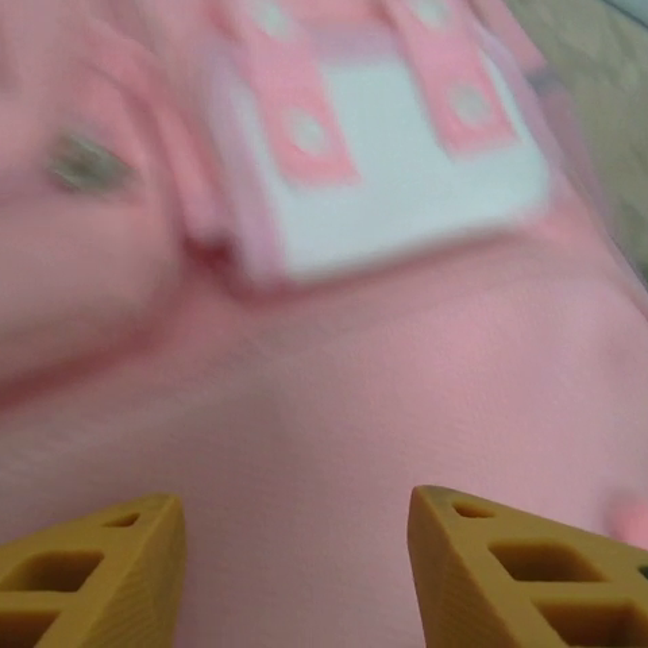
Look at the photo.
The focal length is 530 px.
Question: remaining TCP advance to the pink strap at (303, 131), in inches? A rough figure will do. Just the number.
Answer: 3

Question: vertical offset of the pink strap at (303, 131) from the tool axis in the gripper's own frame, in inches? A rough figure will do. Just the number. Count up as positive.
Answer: 2

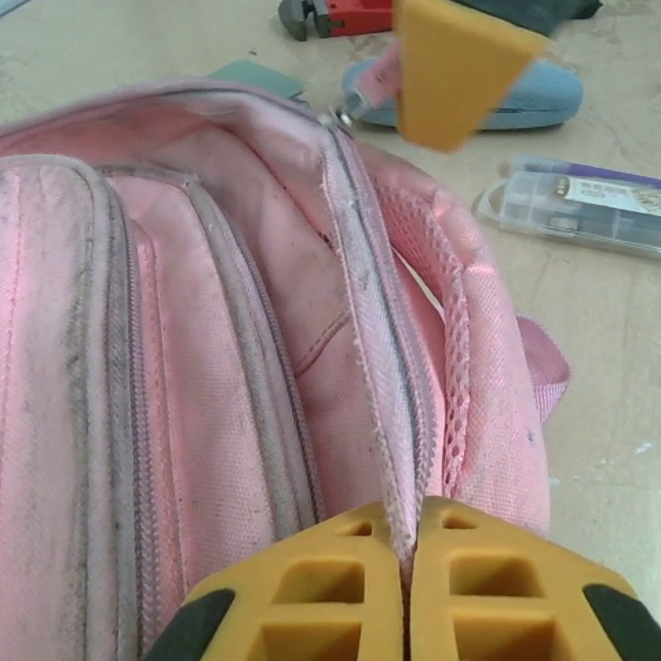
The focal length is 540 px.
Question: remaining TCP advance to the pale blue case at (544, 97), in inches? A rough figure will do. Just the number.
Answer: 12

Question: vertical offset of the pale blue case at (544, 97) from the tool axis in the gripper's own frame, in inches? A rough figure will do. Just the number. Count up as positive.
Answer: 2

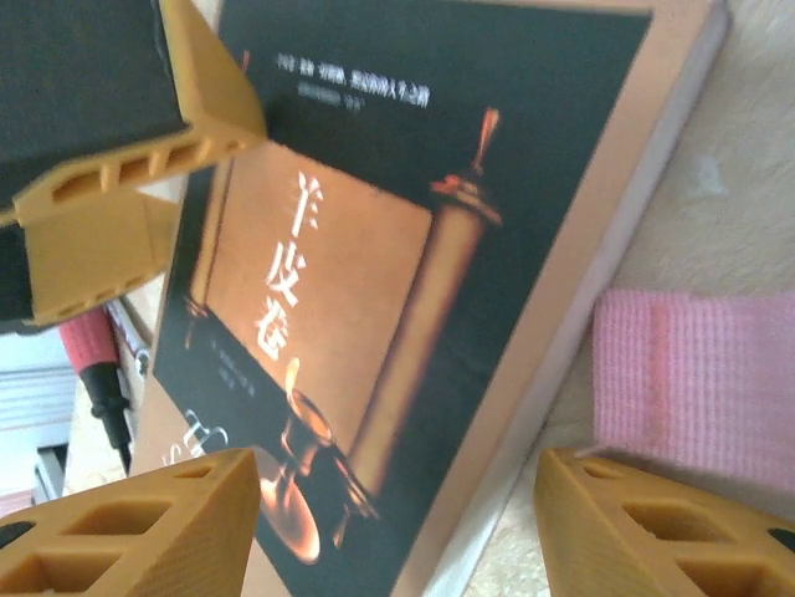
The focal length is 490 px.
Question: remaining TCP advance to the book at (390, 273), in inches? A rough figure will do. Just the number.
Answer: 1

